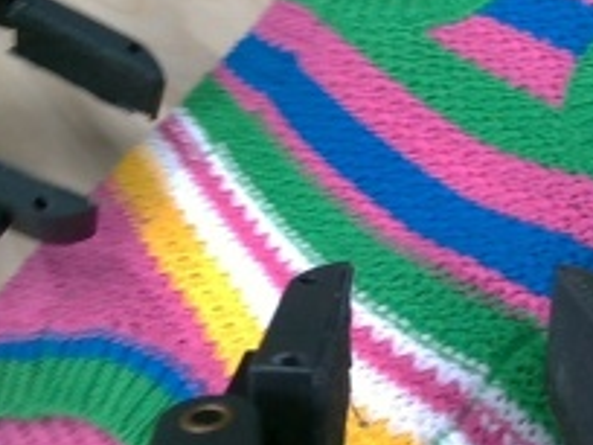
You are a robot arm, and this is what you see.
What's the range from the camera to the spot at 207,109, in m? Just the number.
0.198

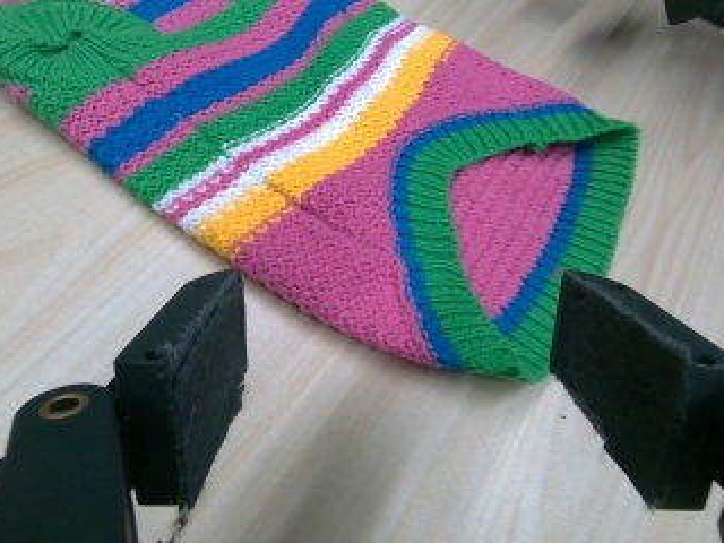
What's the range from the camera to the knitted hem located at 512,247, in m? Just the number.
0.180

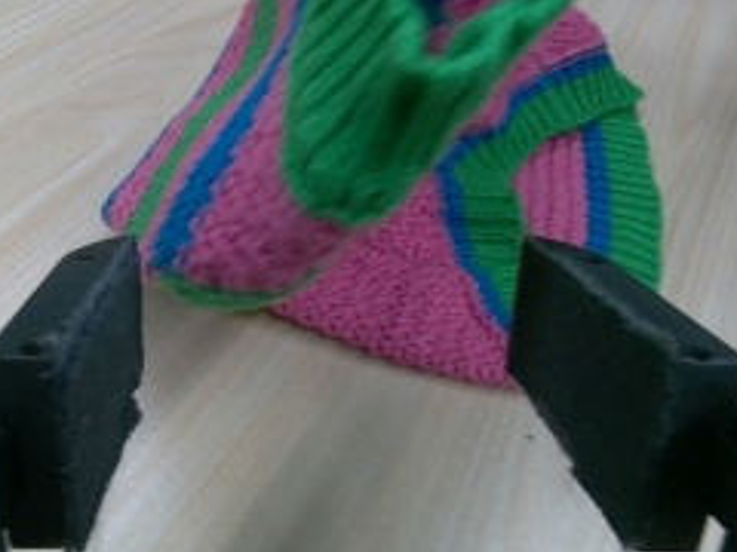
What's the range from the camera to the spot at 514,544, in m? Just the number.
0.153

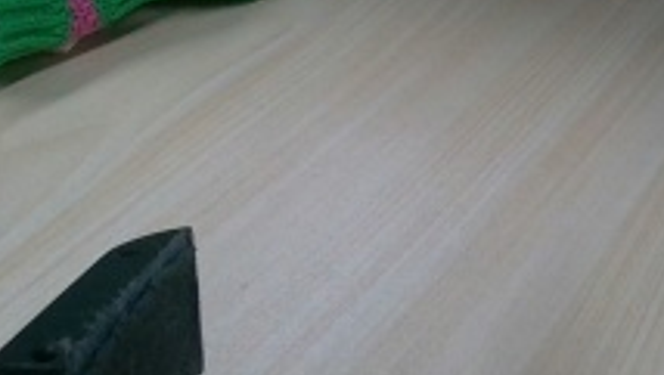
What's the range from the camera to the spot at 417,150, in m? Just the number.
0.197

